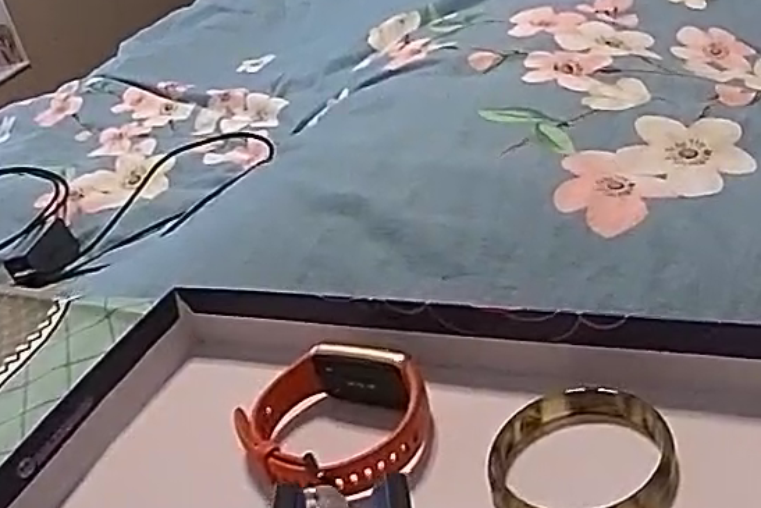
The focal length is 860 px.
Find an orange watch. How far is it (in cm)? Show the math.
Position in the image: (354, 375)
Edge pixels: (270, 481), (415, 363)
Span in the image = √((415 − 270)² + (481 − 363)²) = 187 px
Physical span ≈ 6.6 cm
Depth = focal length × physical span ÷ span in the image = 860 × 6.6 ÷ 187 = 30.4 cm
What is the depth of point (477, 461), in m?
0.288
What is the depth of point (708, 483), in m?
0.248
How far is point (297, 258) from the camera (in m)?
0.568
